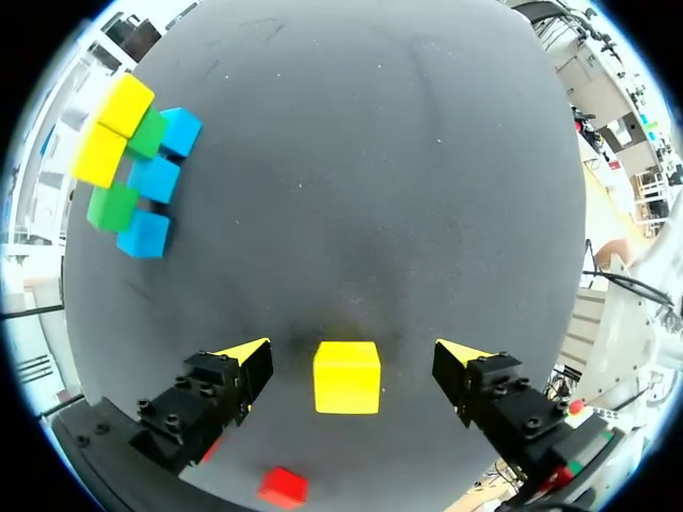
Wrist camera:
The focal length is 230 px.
- the loose yellow cube seen at x=348, y=377 distance from viewpoint: 9 cm
- the spot at x=344, y=441 to the spot at x=456, y=142 straight line: 22 cm
- camera depth of the spot at x=464, y=412: 7 cm
- distance from camera to the spot at x=456, y=142: 12 cm
- camera-to-spot at x=388, y=163 distance: 12 cm
- camera-to-spot at x=344, y=441 distance: 12 cm
